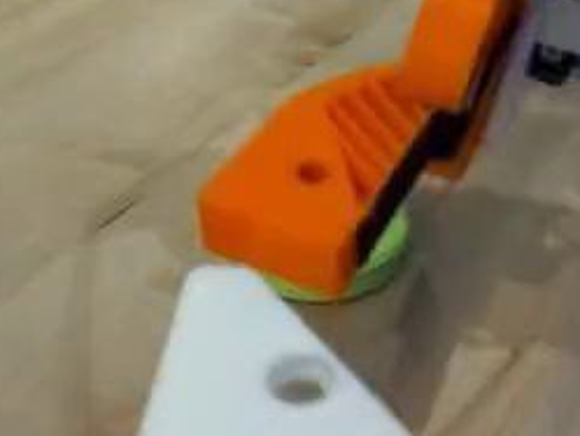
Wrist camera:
I want to know how far the spot at (441, 159) is from the camera.
[A] 431 mm
[B] 251 mm
[C] 146 mm
[D] 742 mm
B
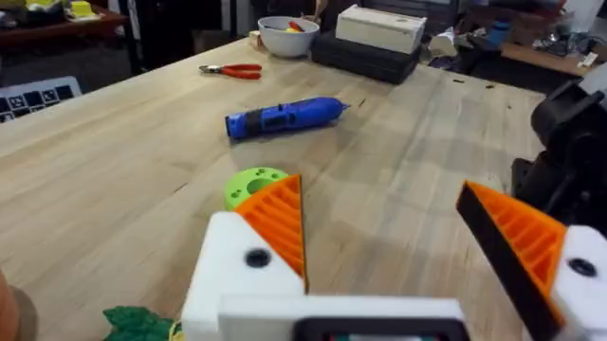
I want to know how far the white bowl located at (286, 35) is from the camera.
[A] 224 mm
[B] 343 mm
[C] 804 mm
[D] 525 mm
C
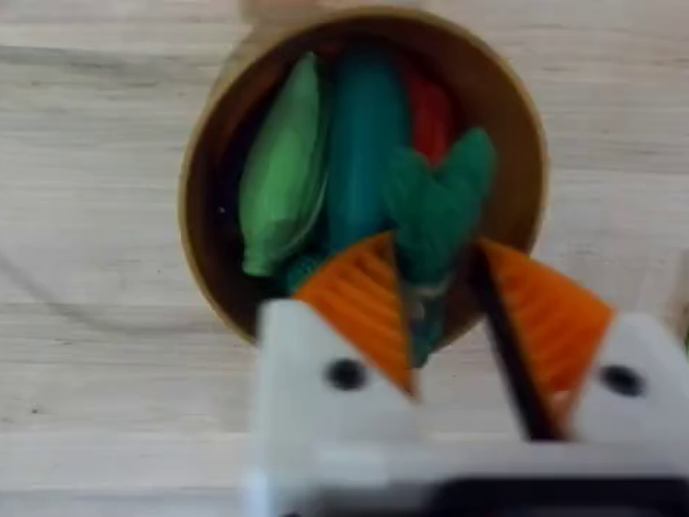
I want to know how far the bucket located at (217, 160) is from the camera.
[A] 239 mm
[B] 410 mm
A
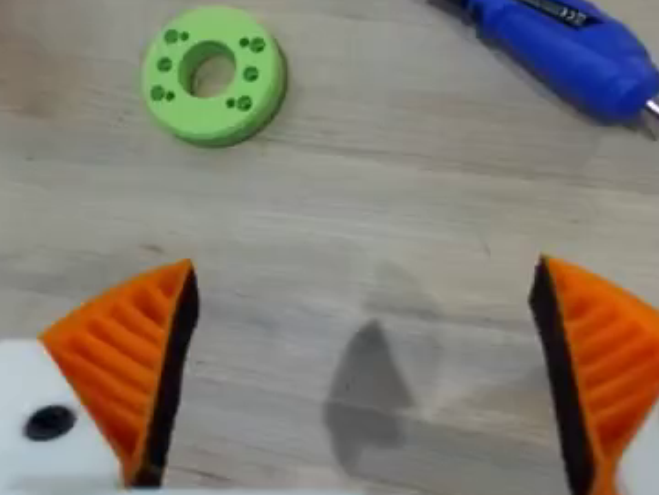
I want to know how far the screwdriver located at (528, 13) is from the camera.
[A] 690 mm
[B] 1318 mm
[C] 361 mm
[D] 2517 mm
C
